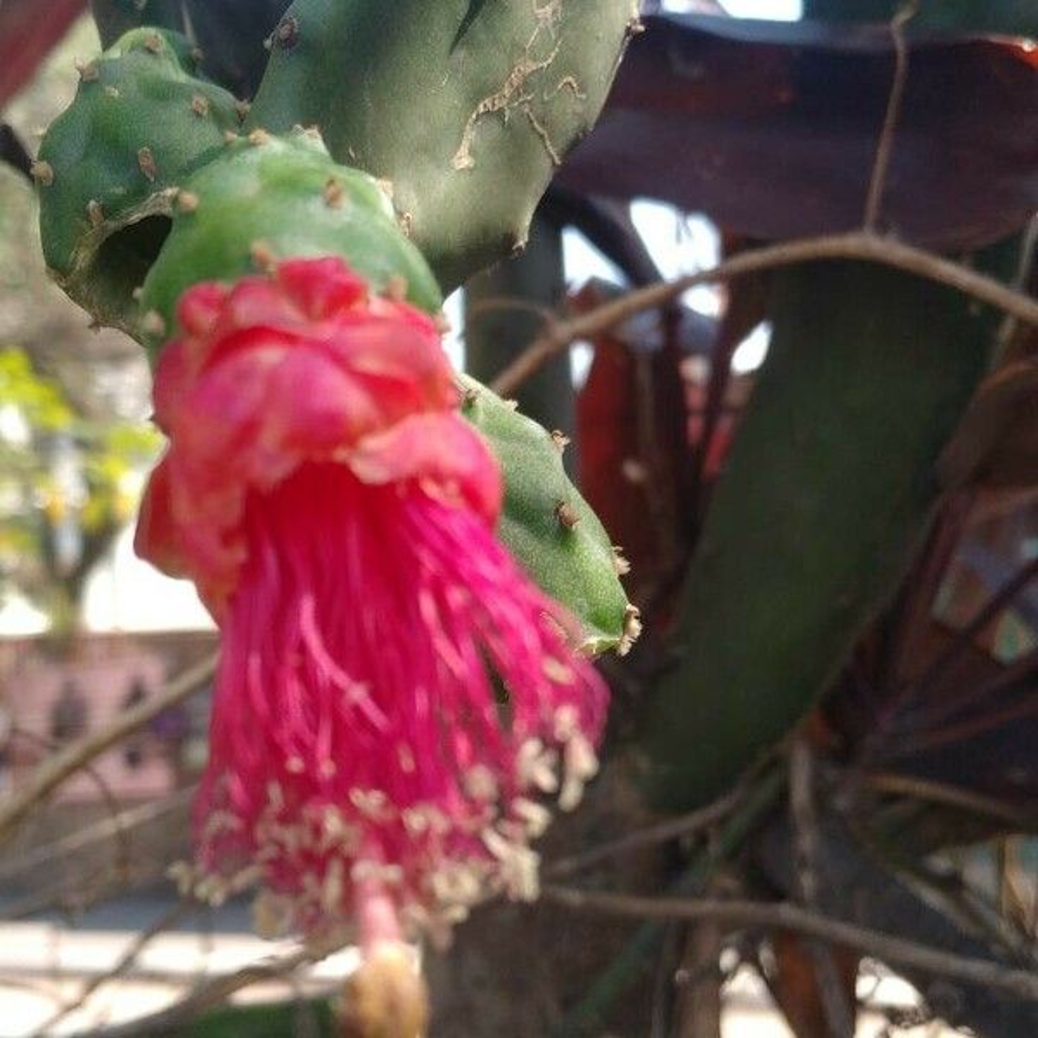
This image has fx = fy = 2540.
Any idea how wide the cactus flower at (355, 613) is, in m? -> 0.026 meters
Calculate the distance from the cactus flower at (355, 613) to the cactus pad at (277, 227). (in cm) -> 3.5 centimeters
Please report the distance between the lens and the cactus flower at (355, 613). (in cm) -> 22.2 centimeters
